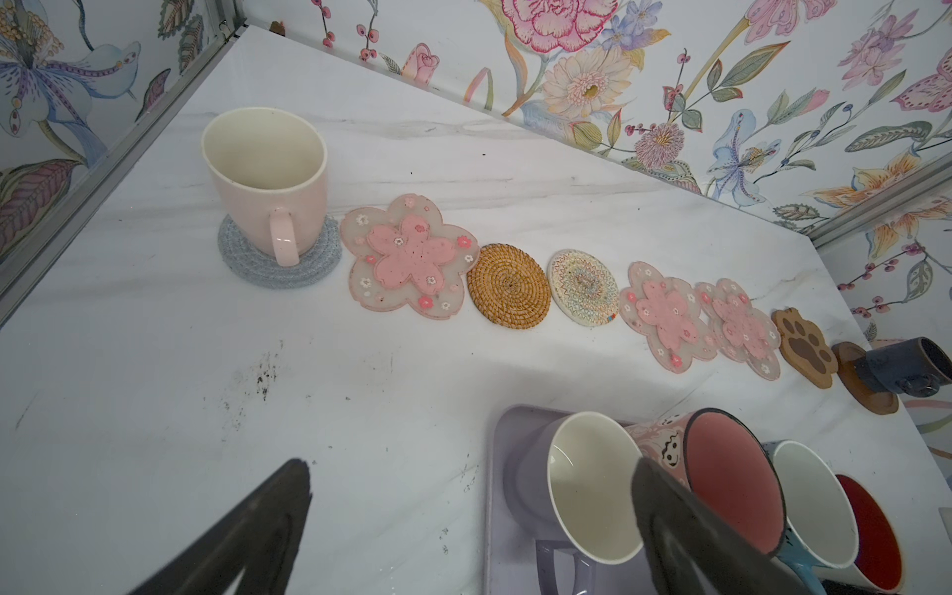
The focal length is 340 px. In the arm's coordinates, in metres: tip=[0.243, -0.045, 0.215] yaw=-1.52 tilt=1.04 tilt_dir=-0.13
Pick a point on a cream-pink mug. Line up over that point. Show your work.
Cream-pink mug: pixel (263, 147)
Where the gripper would land: (388, 499)
Error right in the picture ≈ -0.139 m
Error up in the picture ≈ 0.232 m
Picture right, in the arm's axes = (cos(yaw), sin(yaw)) = (cos(-1.52), sin(-1.52)) = (0.051, -0.999)
Picture up, in the arm's axes = (-sin(yaw), cos(yaw)) = (0.999, 0.051)
Move = error right · picture right + error up · picture up = -0.139 · (0.051, -0.999) + 0.232 · (0.999, 0.051) = (0.225, 0.151) m
Goal = tip + move = (0.243, -0.045) + (0.225, 0.151) = (0.468, 0.106) m
Length of the move = √(0.225² + 0.151²) = 0.271 m
Lined up already (within 0.02 m)? 0.271 ≥ 0.02, so no
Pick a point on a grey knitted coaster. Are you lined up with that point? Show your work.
Grey knitted coaster: pixel (253, 265)
Where the gripper would land: (388, 499)
Error right in the picture ≈ -0.143 m
Error up in the picture ≈ 0.173 m
Picture right, in the arm's axes = (cos(yaw), sin(yaw)) = (cos(-1.52), sin(-1.52)) = (0.051, -0.999)
Picture up, in the arm's axes = (-sin(yaw), cos(yaw)) = (0.999, 0.051)
Move = error right · picture right + error up · picture up = -0.143 · (0.051, -0.999) + 0.173 · (0.999, 0.051) = (0.166, 0.152) m
Goal = tip + move = (0.243, -0.045) + (0.166, 0.152) = (0.409, 0.107) m
Length of the move = √(0.166² + 0.152²) = 0.225 m
Lined up (within 0.02 m)? 0.225 ≥ 0.02, so no
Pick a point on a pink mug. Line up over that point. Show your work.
Pink mug: pixel (702, 445)
Where the gripper would land: (388, 499)
Error right in the picture ≈ 0.240 m
Error up in the picture ≈ 0.034 m
Picture right, in the arm's axes = (cos(yaw), sin(yaw)) = (cos(-1.52), sin(-1.52)) = (0.051, -0.999)
Picture up, in the arm's axes = (-sin(yaw), cos(yaw)) = (0.999, 0.051)
Move = error right · picture right + error up · picture up = 0.240 · (0.051, -0.999) + 0.034 · (0.999, 0.051) = (0.046, -0.238) m
Goal = tip + move = (0.243, -0.045) + (0.046, -0.238) = (0.289, -0.283) m
Length of the move = √(0.046² + (-0.238)²) = 0.242 m
Lined up already (within 0.02 m)? 0.242 ≥ 0.02, so no
